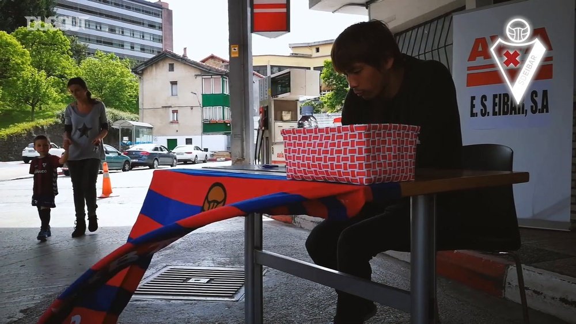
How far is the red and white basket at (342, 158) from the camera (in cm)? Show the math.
Edges: (284, 157), (416, 153)
Real size ≈ 33.4 cm
Size in the image = √((416 - 284)² + (157 - 153)²) = 132 px
Focal length ≈ 450 px
Depth = focal length · real size / size in the image = 450 · 33.4 / 132 = 113.9 cm
